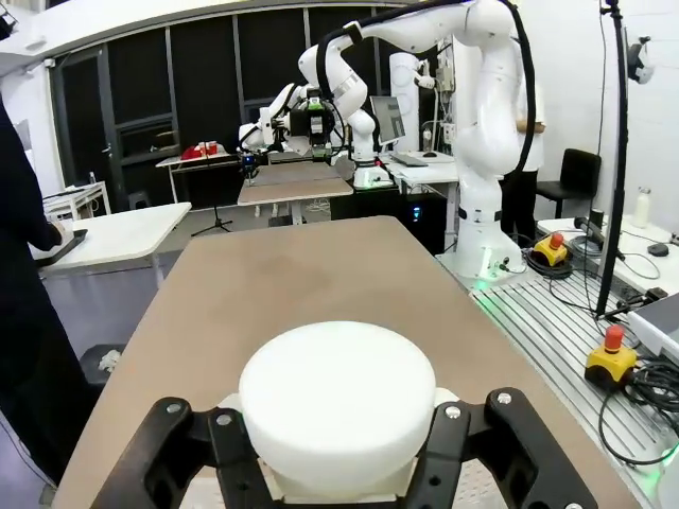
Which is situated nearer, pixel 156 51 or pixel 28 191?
pixel 28 191

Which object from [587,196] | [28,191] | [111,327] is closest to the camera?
[28,191]

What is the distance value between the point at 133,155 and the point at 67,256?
382.1 cm

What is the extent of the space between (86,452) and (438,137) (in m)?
4.870

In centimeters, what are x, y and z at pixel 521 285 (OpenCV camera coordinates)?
(48.5, 6.5, 93.5)

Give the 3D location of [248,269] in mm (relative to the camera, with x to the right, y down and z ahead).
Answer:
(-192, 19, 813)

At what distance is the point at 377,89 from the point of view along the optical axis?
469.9cm

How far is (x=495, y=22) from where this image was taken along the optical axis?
0.697 m

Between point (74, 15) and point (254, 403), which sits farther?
point (74, 15)

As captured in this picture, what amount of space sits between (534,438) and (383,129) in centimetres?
294.5

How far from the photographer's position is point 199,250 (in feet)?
3.115

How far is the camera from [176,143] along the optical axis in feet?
13.464

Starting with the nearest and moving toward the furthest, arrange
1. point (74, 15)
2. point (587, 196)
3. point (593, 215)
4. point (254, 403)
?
1. point (254, 403)
2. point (593, 215)
3. point (587, 196)
4. point (74, 15)

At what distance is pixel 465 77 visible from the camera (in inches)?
165.17

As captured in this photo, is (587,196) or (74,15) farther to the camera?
(74,15)

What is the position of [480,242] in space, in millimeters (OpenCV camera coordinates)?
(366, -49, 943)

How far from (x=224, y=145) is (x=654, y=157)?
4.282m

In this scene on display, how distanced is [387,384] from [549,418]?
0.387 meters

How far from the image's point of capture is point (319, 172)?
2.460 m

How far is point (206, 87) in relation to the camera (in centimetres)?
404.5

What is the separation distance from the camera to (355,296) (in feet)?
2.217

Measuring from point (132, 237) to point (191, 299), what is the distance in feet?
1.964

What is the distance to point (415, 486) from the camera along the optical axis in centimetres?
7.8
